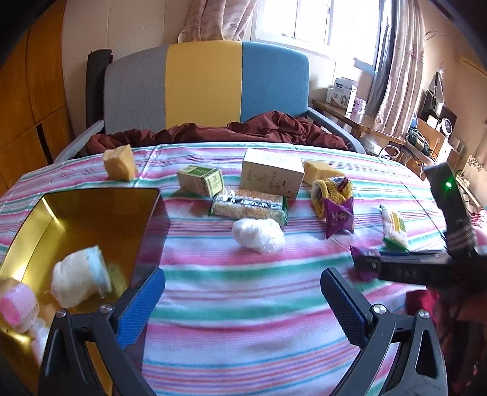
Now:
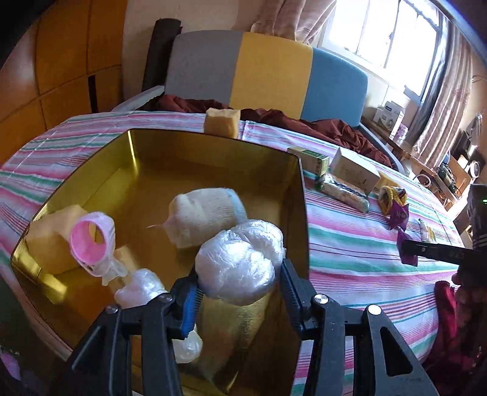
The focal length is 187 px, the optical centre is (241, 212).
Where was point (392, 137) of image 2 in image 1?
[348, 114]
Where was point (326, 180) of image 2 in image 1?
[218, 200]
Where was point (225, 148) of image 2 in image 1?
[104, 197]
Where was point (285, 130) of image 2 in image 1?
[199, 143]
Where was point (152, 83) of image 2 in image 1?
[93, 120]
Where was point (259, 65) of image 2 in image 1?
[188, 75]
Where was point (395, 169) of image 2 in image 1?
[351, 149]
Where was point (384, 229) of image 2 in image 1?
[315, 240]
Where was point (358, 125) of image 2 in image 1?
[306, 111]
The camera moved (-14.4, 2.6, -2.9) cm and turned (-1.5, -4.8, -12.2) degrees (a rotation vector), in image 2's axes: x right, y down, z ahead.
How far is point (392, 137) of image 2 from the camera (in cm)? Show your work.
Same point in image 1: (348, 114)
Lens distortion: too large to triangulate
Depth by eye ≈ 87.2 cm
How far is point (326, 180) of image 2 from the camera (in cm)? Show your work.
Same point in image 1: (218, 200)
Lens distortion: too large to triangulate
Depth by eye ≈ 27.7 cm
